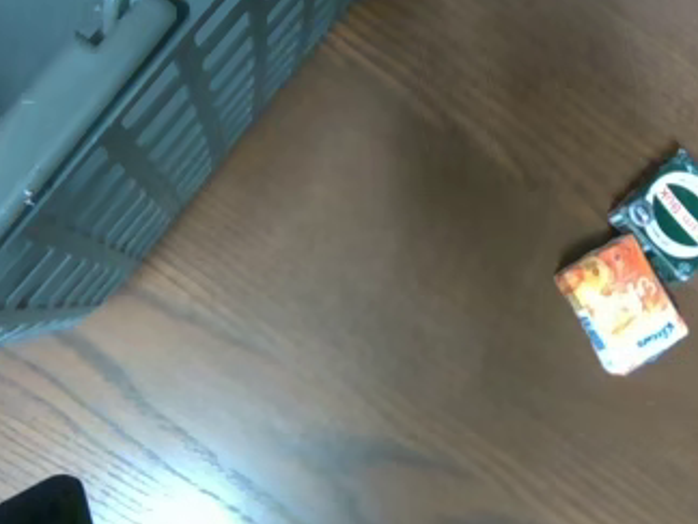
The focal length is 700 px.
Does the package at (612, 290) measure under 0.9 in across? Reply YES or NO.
NO
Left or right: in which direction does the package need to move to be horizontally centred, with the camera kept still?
left
